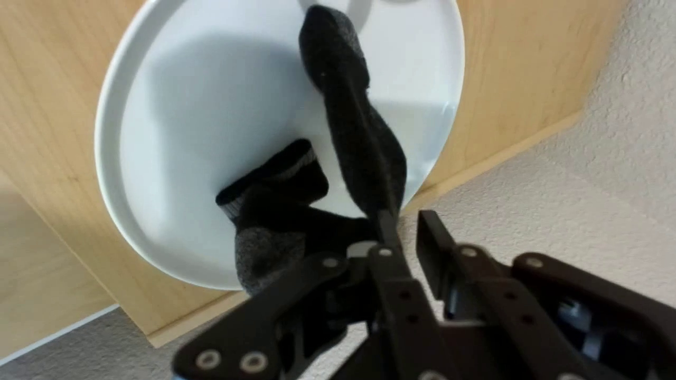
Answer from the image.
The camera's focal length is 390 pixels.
[INFO] measured depth of the surface at x=243, y=328: 3.6 inches.
[INFO] measured depth of the surface at x=469, y=303: 4.5 inches.
[INFO] measured depth of the surface at x=363, y=125: 6.7 inches.
[INFO] measured depth of the surface at x=483, y=253: 5.0 inches.
[INFO] measured depth of the surface at x=284, y=311: 3.8 inches.
[INFO] measured depth of the surface at x=534, y=191: 21.8 inches.
